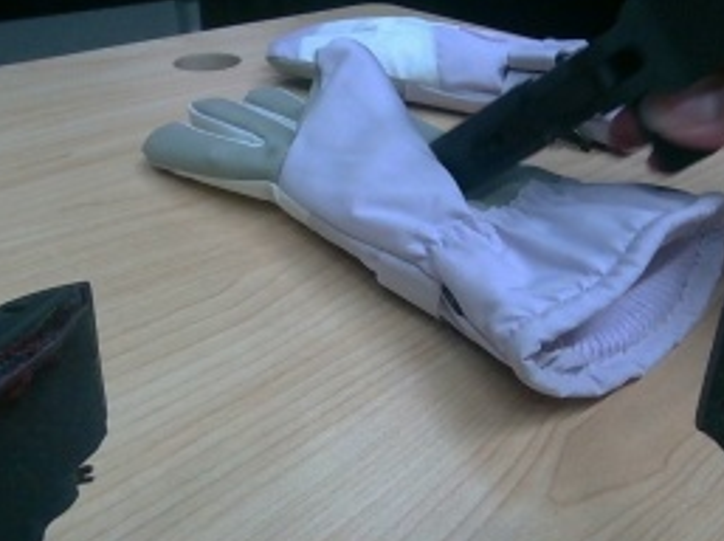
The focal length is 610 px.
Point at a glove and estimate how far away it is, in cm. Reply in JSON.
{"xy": [564, 266], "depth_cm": 17.8}
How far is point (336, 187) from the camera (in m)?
0.22
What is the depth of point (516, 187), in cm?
22.5
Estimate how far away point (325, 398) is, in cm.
17.8
